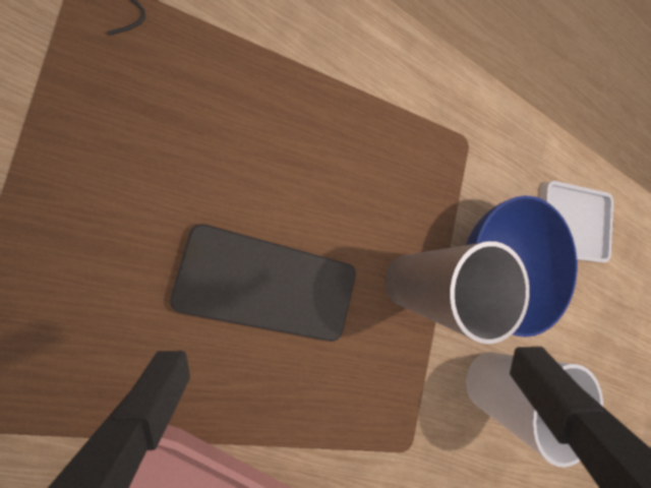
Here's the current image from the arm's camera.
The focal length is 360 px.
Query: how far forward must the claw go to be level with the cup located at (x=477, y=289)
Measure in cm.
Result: around 18.1 cm
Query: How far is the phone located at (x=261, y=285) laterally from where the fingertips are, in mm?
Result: left 59 mm
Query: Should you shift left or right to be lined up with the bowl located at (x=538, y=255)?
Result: right
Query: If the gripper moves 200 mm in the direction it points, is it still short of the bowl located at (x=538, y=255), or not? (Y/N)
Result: Y
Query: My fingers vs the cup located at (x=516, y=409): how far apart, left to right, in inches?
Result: right 6.4 in
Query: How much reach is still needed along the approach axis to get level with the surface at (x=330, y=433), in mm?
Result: around 151 mm
